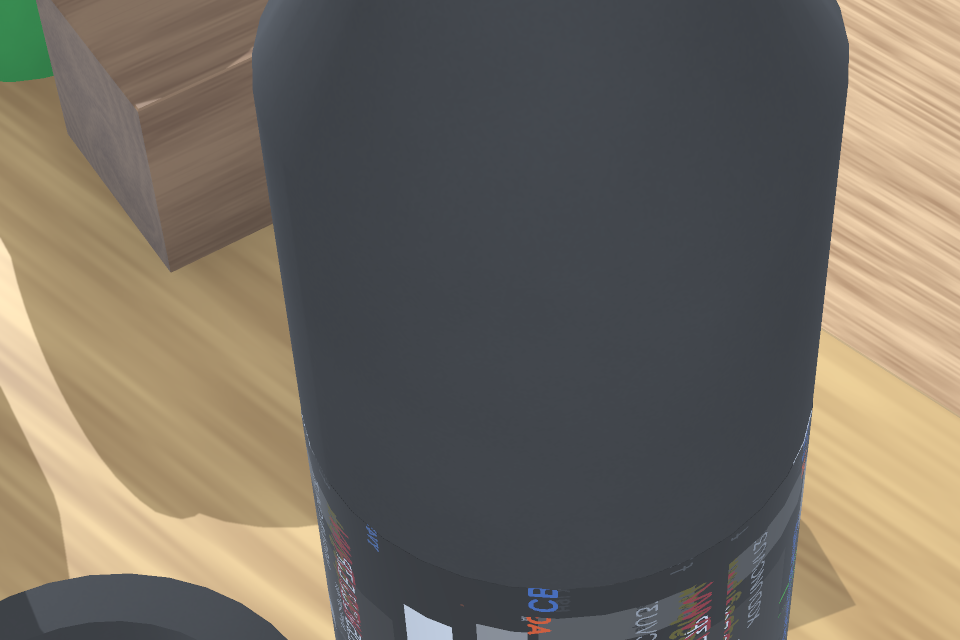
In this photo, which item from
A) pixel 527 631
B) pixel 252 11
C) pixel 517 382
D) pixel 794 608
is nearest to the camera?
pixel 517 382

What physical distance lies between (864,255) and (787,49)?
1.366 meters

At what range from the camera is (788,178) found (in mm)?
343

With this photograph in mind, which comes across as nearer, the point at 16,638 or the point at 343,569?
the point at 343,569

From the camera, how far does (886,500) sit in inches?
23.28

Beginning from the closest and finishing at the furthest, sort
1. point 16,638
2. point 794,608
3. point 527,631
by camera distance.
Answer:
point 527,631, point 16,638, point 794,608

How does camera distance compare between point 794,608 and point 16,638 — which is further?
point 794,608

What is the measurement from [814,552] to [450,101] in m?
0.281

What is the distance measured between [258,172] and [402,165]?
0.308 metres

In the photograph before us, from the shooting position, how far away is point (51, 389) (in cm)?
62.2

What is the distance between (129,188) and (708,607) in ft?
0.910

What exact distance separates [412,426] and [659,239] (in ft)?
0.186

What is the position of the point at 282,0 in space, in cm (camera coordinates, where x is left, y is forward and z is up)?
(2.9, 35.6, 4.6)

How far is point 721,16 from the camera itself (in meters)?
0.330

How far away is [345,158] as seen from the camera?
13.38 inches

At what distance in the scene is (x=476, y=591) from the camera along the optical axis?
1.308 ft

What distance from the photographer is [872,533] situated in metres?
0.585

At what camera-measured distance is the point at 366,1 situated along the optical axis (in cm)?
33.2

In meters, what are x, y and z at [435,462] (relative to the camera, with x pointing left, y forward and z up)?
(0.007, 0.375, -0.022)

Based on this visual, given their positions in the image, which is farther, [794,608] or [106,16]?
[106,16]

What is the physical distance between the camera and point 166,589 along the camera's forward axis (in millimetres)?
525

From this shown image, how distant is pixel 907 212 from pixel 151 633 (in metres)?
1.254

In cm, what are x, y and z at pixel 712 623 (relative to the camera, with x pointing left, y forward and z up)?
(-3.9, 41.7, -5.2)
